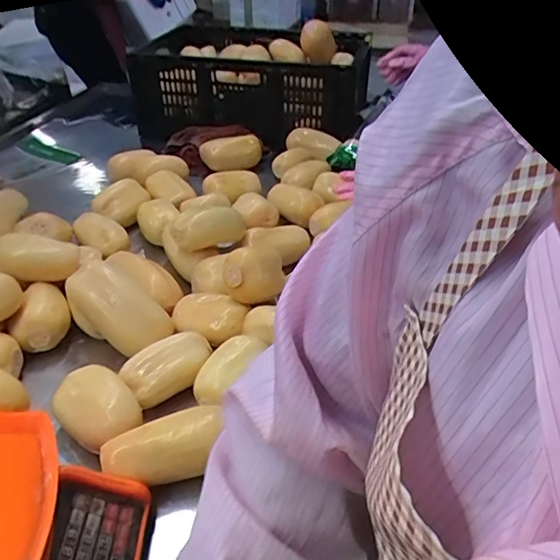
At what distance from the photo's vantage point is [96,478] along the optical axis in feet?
1.710

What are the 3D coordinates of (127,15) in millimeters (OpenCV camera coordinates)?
(-609, -1060, 2088)

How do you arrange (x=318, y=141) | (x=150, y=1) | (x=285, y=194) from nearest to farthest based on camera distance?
(x=285, y=194) < (x=318, y=141) < (x=150, y=1)

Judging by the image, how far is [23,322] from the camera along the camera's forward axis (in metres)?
0.718

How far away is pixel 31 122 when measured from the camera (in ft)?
4.556

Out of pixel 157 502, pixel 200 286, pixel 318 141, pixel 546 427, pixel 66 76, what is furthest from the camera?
pixel 66 76

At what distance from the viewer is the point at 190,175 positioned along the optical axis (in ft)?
3.814

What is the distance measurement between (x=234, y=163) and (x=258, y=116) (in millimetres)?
152

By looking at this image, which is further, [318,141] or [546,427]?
[318,141]

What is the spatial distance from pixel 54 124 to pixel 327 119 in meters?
0.730

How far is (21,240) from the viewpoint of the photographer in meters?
0.773

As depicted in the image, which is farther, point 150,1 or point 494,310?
point 150,1

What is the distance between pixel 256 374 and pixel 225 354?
254 millimetres

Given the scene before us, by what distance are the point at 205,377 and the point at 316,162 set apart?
0.648 meters

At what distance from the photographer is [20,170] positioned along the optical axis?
3.967 feet

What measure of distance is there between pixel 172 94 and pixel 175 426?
0.946 metres

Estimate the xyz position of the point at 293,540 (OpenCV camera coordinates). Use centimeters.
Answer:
(0.9, 18.6, 37.2)

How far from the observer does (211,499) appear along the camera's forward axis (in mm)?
390

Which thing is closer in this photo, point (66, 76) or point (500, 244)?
point (500, 244)

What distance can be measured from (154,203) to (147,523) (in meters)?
0.603

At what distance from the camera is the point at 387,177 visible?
10.23 inches

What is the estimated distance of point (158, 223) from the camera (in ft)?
3.110

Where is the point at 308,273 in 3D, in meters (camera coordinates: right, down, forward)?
(0.022, -0.005, 0.399)
